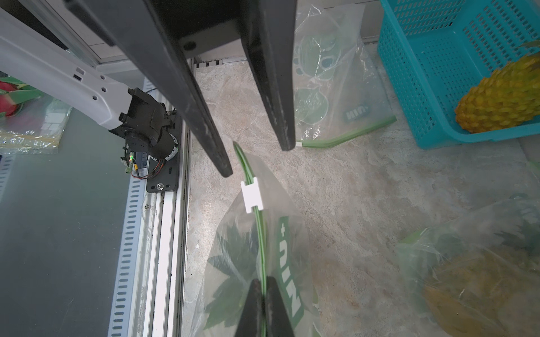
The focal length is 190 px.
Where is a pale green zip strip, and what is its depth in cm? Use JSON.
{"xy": [319, 144], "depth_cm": 42.5}
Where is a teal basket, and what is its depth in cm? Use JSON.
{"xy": [445, 41], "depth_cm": 47.3}
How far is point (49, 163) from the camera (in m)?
0.50
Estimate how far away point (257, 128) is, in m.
0.47
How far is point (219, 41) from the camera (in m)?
0.10
